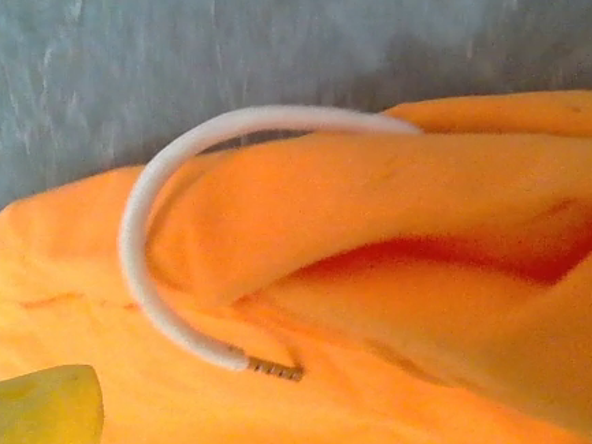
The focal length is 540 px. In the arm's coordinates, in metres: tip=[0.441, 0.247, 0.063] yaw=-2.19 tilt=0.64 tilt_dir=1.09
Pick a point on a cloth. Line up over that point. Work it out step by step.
Cloth: pixel (542, 275)
Where the gripper would land: (382, 354)
Offset right in the image ≈ 0.021 m
Offset up in the image ≈ 0.019 m
Image right, in the arm's axes = (cos(yaw), sin(yaw)) = (cos(-2.19), sin(-2.19)) = (-0.580, -0.814)
Image up, in the arm's axes = (-sin(yaw), cos(yaw)) = (0.814, -0.580)
Move = offset right × image right + offset up × image up = 0.021 × (-0.580, -0.814) + 0.019 × (0.814, -0.580) = (0.003, -0.028) m
Target = tip + move = (0.441, 0.247) + (0.003, -0.028) = (0.444, 0.219) m
Distance to move = √(0.003² + (-0.028)²) = 0.028 m
Lined up to begin with (within 0.02 m)? 0.028 ≥ 0.02, so no
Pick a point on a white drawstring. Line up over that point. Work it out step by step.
White drawstring: pixel (275, 118)
Where the gripper would land: (382, 354)
Offset right in the image ≈ -0.041 m
Offset up in the image ≈ 0.031 m
Image right, in the arm's axes = (cos(yaw), sin(yaw)) = (cos(-2.19), sin(-2.19)) = (-0.580, -0.814)
Image up, in the arm's axes = (-sin(yaw), cos(yaw)) = (0.814, -0.580)
Move = offset right × image right + offset up × image up = -0.041 × (-0.580, -0.814) + 0.031 × (0.814, -0.580) = (0.049, 0.015) m
Target = tip + move = (0.441, 0.247) + (0.049, 0.015) = (0.490, 0.262) m
Distance to move = √(0.049² + 0.015²) = 0.051 m
Lined up to begin with (within 0.02 m)? 0.051 ≥ 0.02, so no
